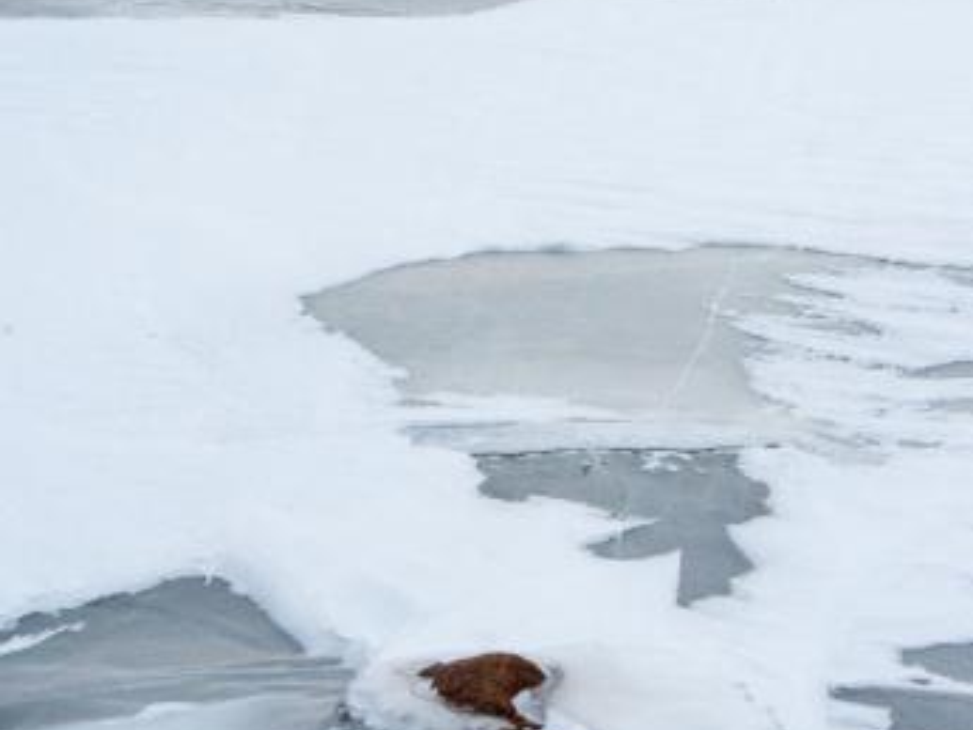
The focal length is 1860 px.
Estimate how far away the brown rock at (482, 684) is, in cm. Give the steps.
Endpoints: (426, 666), (534, 693)
True size ≈ 24.9 cm
Size in the image = √((534 - 426)² + (693 - 666)²) = 111 px
Depth = focal length · true size / size in the image = 1860 · 24.9 / 111 = 417.2 cm
